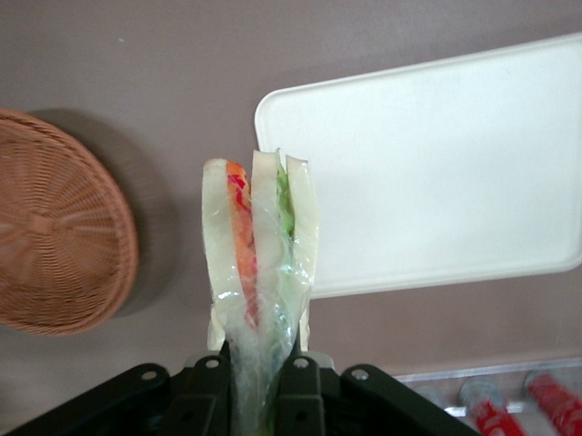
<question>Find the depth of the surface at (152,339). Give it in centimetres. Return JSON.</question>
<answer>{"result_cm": 52.9}</answer>
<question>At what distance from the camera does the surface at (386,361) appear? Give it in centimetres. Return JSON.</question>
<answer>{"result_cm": 50.9}</answer>
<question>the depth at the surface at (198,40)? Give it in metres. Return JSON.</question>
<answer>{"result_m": 0.394}</answer>
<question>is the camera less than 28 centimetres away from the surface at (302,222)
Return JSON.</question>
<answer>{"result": true}</answer>
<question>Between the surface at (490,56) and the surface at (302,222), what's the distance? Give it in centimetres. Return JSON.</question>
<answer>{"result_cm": 35.2}</answer>
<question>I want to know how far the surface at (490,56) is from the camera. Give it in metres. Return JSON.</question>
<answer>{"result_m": 0.375}</answer>
